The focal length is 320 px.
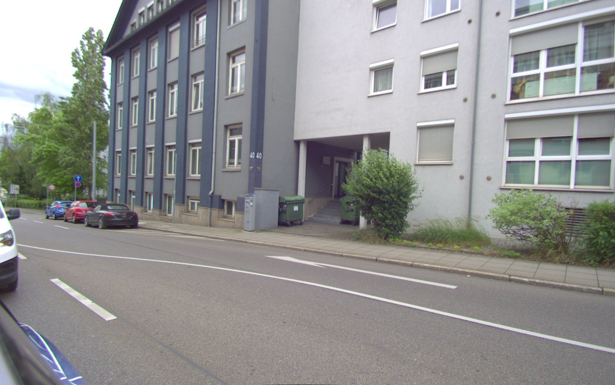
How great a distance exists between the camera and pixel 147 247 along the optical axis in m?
10.3

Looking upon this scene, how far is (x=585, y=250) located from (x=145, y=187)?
78.3 ft

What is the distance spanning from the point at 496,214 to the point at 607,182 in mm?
3505

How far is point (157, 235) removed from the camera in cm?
1479

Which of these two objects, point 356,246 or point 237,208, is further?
point 237,208

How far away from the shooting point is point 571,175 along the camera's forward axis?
31.7 feet

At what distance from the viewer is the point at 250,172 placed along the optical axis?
49.6ft

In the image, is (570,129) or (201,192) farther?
(201,192)

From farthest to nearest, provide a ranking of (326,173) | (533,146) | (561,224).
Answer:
1. (326,173)
2. (533,146)
3. (561,224)

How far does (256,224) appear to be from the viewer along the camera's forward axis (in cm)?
1482

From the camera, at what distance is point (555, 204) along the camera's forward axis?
26.7ft

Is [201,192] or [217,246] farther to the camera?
[201,192]

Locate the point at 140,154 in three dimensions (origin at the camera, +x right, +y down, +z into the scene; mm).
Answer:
(-11871, -2615, 23388)

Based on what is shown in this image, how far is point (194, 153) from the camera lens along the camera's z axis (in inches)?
788

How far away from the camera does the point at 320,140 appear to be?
54.1 ft

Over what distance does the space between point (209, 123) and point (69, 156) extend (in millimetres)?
29468

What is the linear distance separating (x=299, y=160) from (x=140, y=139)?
1371cm

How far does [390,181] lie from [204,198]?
11193mm

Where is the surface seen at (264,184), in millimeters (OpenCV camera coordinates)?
(-1879, -341, 15584)

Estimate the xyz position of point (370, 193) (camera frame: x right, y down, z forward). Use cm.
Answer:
(229, 6, 1072)

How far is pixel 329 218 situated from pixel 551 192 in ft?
35.2

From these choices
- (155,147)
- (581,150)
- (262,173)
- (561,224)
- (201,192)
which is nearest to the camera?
(561,224)

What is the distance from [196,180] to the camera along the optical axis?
60.7 ft
